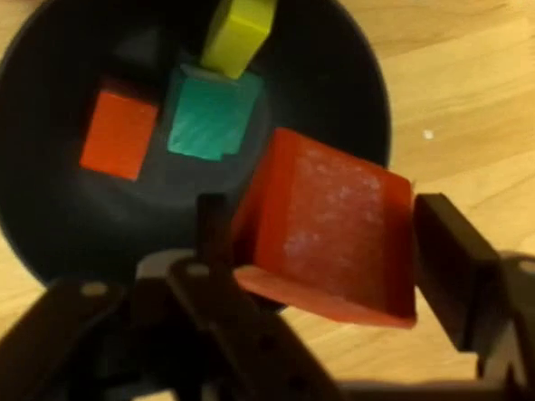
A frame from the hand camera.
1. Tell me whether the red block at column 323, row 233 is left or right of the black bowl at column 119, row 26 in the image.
right
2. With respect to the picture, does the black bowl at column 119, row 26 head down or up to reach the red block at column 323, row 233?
down
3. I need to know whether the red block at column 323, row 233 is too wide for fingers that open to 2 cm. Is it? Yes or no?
yes
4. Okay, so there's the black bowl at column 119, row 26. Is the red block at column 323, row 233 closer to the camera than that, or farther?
closer
